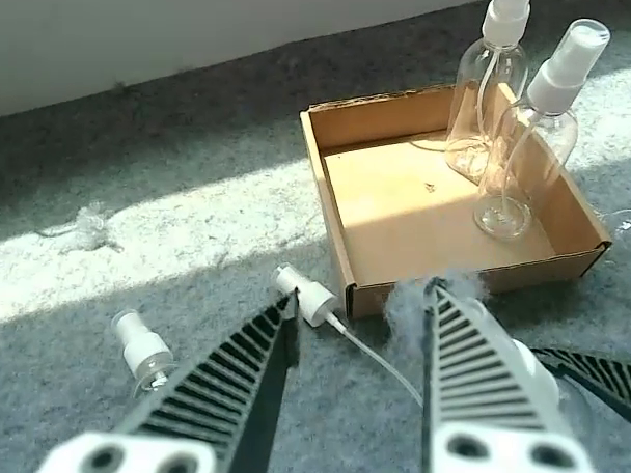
Which object lies further away from the lens, the point at x=413, y=206 or the point at x=66, y=124? point at x=66, y=124
Looking at this photo, would you say the point at x=168, y=200 is nearer to the camera than the point at x=308, y=386? (yes/no) no
I need to know: is the point at x=550, y=228 over 20 cm from the camera? (yes/no) yes
Camera distance of the point at x=526, y=322, in cm? Digits only. 28.3
